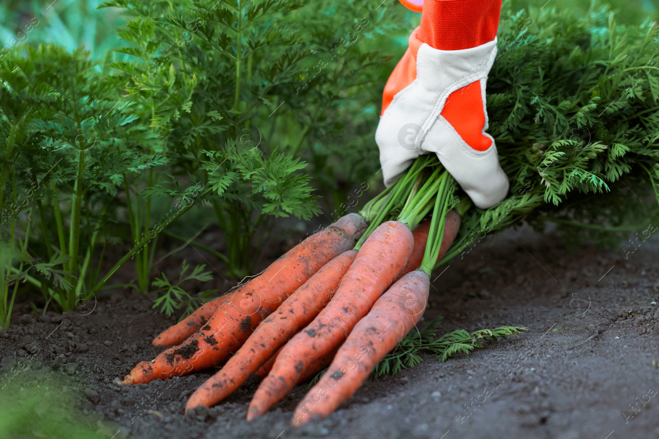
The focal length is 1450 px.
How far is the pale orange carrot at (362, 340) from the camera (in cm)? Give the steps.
Edges: (427, 274), (294, 425)
Real size ≈ 15.9 cm
Size in the image = √((427 − 294)² + (425 − 274)²) = 201 px
Distance = focal length × real size ÷ size in the image = 1450 × 15.9 ÷ 201 = 114.7 cm
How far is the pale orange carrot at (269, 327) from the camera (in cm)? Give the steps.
Edges: (186, 410), (357, 251)
Real size ≈ 18.9 cm
Size in the image = √((357 − 186)² + (410 − 251)²) = 233 px
Distance = focal length × real size ÷ size in the image = 1450 × 18.9 ÷ 233 = 117.6 cm
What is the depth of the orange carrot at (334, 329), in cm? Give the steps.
Edges: (401, 223), (250, 419)
Real size ≈ 20.0 cm
Size in the image = √((401 − 250)² + (419 − 223)²) = 247 px
Distance = focal length × real size ÷ size in the image = 1450 × 20.0 ÷ 247 = 117.4 cm
